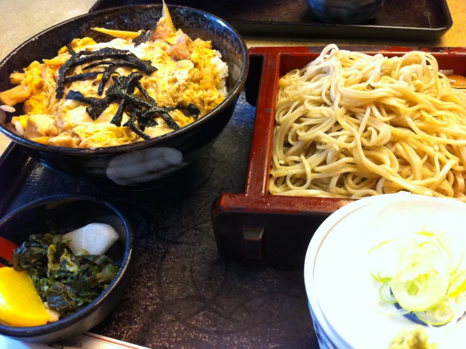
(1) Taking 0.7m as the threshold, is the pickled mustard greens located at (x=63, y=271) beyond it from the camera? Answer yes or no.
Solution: No.
